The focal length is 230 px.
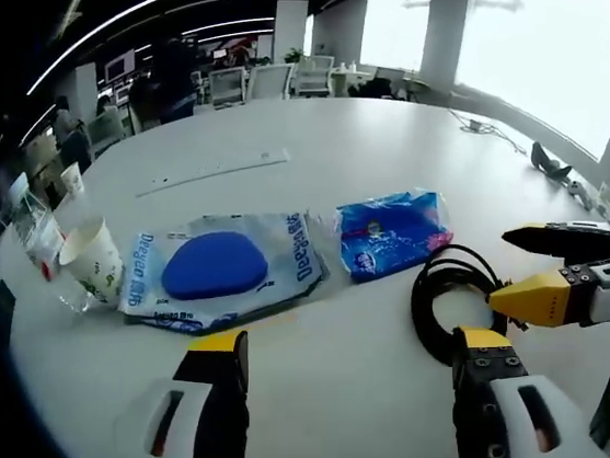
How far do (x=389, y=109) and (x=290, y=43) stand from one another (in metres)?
5.03

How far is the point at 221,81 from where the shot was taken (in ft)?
7.61

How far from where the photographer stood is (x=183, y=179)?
0.37m

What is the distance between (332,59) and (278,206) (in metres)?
3.12

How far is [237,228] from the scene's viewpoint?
24.8 cm

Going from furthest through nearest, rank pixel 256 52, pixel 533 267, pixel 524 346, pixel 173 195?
pixel 256 52
pixel 173 195
pixel 533 267
pixel 524 346

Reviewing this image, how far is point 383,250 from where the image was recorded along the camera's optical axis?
222 mm

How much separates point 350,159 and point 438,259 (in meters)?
0.25

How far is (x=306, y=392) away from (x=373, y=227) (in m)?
0.17

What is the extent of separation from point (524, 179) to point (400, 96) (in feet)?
7.67

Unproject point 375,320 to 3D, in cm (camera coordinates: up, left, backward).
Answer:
(-7.6, -5.6, -17.5)

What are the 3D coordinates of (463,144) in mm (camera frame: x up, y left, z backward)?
(253, -446, -519)

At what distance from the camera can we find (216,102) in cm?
243.5

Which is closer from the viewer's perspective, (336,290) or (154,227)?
(336,290)

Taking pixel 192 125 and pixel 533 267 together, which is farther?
pixel 192 125

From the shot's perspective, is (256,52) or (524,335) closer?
(524,335)

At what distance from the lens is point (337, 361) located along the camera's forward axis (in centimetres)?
15.3

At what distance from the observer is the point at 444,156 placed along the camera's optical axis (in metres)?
0.43

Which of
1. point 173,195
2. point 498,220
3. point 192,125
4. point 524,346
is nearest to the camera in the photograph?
point 524,346

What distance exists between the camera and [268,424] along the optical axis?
11.7 centimetres

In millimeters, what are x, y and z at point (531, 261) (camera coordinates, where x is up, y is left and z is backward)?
(-44, -304, -199)

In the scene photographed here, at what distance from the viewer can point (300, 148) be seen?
436mm

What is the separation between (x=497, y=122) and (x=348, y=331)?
167.2cm
